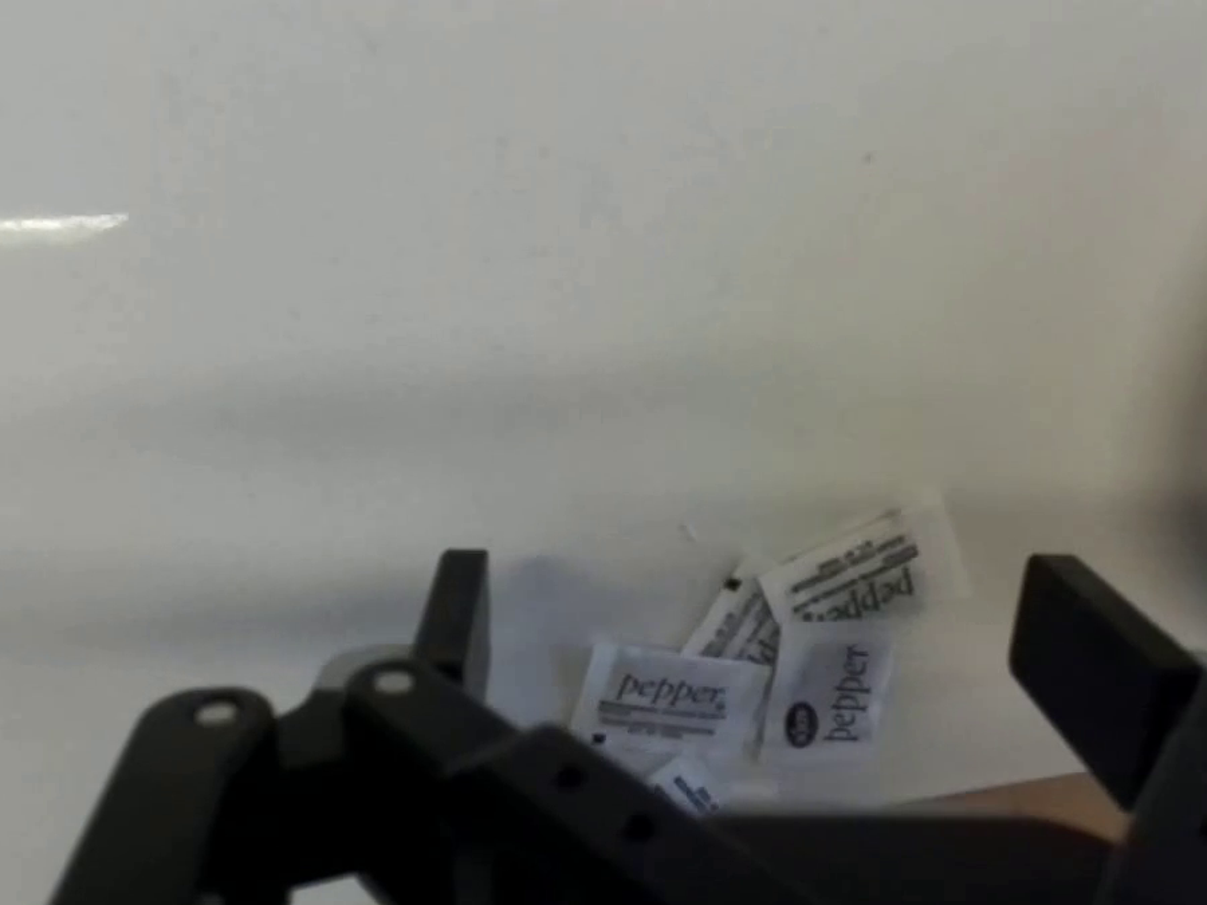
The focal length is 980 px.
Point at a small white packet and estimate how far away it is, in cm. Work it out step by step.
Location: (668, 701)
Endpoints: (581, 693), (757, 714)
Span in the image = √((757 − 581)² + (714 − 693)²) = 177 px
True span ≈ 3.8 cm
Distance = focal length × true span / span in the image = 980 × 3.8 / 177 = 21.0 cm
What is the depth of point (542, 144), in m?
0.157
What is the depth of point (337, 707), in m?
0.119
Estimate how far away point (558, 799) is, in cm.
8.8
